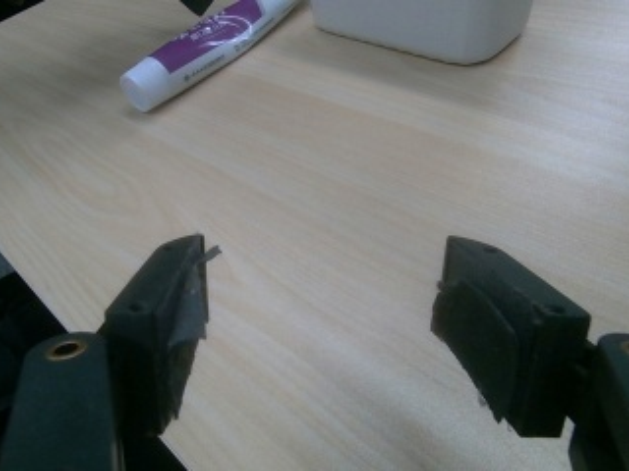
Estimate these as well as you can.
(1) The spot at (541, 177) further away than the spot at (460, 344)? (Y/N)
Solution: Y
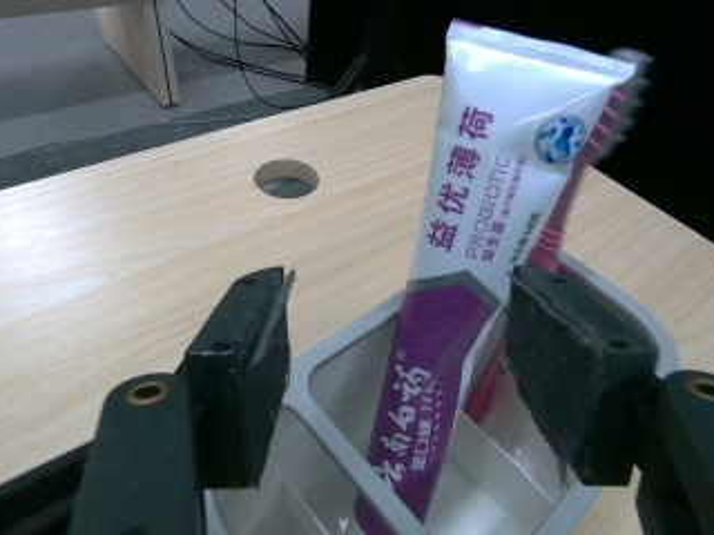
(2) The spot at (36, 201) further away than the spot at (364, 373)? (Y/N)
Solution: Y
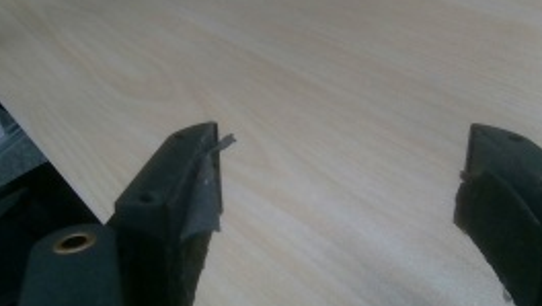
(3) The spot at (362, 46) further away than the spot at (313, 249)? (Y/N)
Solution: Y
